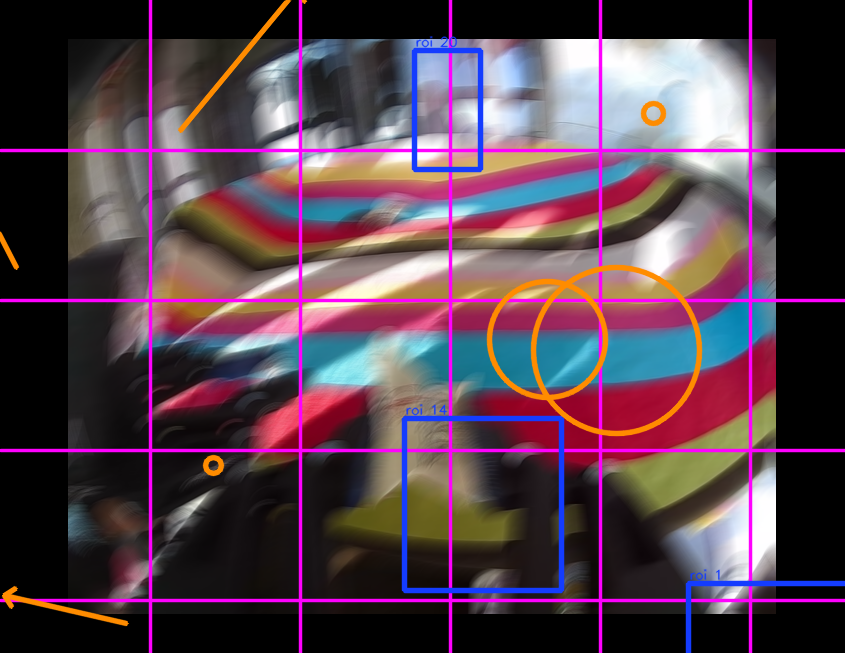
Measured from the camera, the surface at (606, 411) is 16.3 centimeters away.
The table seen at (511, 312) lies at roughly 26.0 centimeters from the camera.
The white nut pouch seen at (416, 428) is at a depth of 10.0 centimeters.
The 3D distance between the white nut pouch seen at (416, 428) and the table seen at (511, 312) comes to 19.2 centimeters.
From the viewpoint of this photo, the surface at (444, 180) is 49.2 centimeters away.
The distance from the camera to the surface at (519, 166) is 45.6 centimeters.
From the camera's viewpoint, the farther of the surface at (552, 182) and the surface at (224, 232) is the surface at (552, 182).
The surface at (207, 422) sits 9.2 centimeters from the camera.
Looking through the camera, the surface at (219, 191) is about 35.9 centimeters away.
